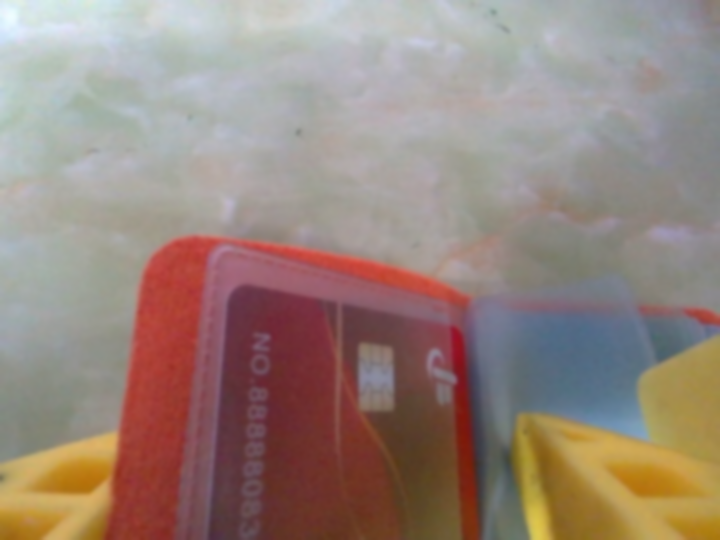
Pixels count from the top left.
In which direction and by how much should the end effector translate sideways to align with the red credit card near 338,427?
left 0.4 centimetres
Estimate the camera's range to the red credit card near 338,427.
about 6.7 centimetres
